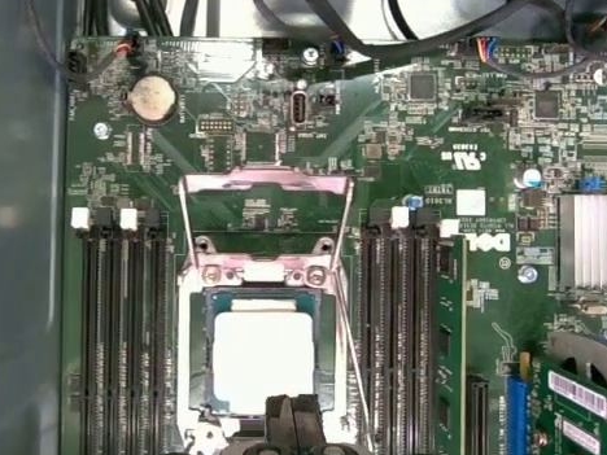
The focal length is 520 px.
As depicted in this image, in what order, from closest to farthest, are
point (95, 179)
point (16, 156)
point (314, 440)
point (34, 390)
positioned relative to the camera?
point (314, 440)
point (16, 156)
point (34, 390)
point (95, 179)

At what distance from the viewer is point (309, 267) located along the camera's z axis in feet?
0.757

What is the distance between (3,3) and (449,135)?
0.190 metres

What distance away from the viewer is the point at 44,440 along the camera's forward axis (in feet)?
0.726

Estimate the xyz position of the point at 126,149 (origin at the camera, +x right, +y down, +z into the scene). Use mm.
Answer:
(-81, -35, 227)

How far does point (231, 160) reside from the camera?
232 millimetres

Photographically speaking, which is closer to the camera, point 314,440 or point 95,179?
point 314,440

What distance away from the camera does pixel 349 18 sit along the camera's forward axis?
249 mm

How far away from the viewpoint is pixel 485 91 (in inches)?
9.52

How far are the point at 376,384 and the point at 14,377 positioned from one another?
151 mm

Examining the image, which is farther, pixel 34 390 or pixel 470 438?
pixel 470 438

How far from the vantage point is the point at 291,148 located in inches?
9.21

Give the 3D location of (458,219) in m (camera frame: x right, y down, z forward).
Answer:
(0.070, -0.004, 0.242)

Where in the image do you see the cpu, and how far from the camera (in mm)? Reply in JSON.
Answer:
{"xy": [260, 358], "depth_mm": 226}

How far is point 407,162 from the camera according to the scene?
0.239m

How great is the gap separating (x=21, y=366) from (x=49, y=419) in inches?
1.70

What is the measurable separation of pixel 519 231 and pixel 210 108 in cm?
15.2

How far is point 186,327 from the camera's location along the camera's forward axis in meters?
0.229
